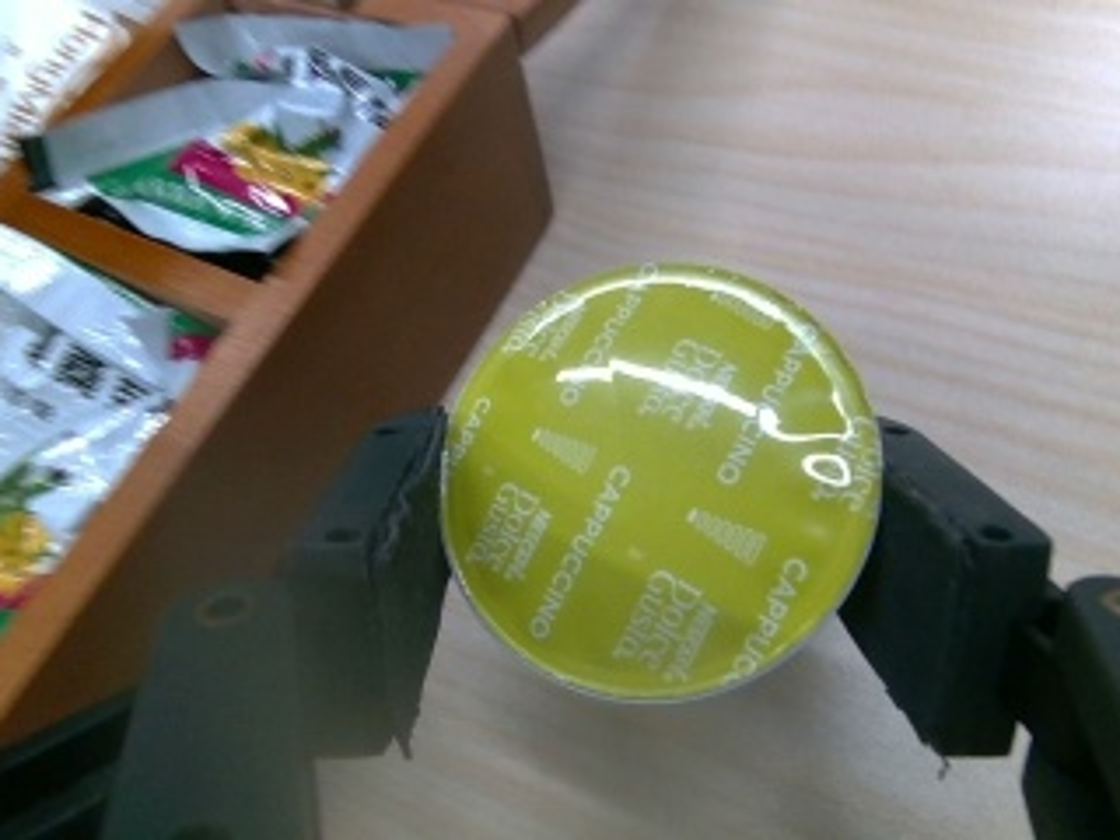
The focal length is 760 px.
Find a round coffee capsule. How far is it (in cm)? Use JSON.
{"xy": [659, 463], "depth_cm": 7.9}
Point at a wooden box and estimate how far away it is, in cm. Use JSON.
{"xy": [351, 330], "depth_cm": 12.2}
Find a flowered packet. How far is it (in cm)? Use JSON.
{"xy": [78, 358], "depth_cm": 12.0}
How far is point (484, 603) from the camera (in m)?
0.081
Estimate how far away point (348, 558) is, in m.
0.066
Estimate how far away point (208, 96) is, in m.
0.147
